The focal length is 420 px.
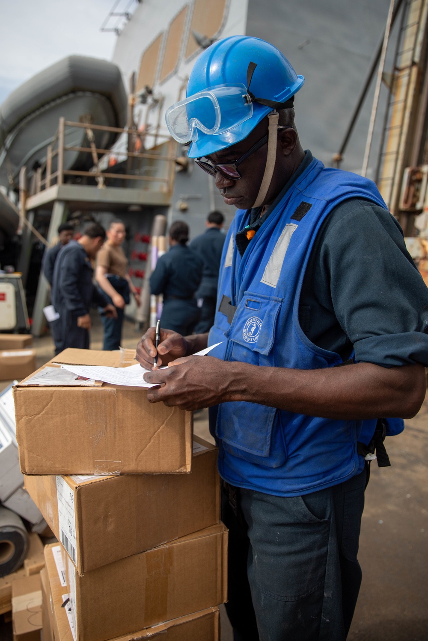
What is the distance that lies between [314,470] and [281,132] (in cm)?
91

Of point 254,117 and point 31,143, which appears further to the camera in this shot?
point 31,143

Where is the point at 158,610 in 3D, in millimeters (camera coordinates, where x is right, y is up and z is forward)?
(-168, -881, 1276)

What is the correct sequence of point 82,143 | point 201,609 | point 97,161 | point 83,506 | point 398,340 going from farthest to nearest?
1. point 82,143
2. point 97,161
3. point 201,609
4. point 83,506
5. point 398,340

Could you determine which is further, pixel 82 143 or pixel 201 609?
pixel 82 143

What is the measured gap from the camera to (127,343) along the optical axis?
24.4 ft

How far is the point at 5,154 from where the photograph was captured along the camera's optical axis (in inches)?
435

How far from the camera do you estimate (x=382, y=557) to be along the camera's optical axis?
8.32 feet

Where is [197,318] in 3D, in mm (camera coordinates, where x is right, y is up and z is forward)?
(-193, 28, 4926)

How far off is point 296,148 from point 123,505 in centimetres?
110

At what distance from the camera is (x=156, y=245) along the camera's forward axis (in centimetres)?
705

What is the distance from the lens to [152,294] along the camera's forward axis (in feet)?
15.8

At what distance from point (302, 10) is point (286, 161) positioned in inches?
341

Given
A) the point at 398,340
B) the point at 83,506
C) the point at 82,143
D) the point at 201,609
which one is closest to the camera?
the point at 398,340

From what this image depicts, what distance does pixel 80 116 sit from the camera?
9.78 m

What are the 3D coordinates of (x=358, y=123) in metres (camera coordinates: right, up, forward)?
(3.21, 4.40, 9.38)

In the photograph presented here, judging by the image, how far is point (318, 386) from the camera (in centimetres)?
97

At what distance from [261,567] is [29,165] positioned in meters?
12.4

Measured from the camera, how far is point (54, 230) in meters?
8.08

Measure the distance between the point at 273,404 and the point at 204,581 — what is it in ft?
2.37

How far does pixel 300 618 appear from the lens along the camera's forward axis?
1.13m

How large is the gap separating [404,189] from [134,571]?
5.29 meters

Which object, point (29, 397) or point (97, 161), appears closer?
point (29, 397)
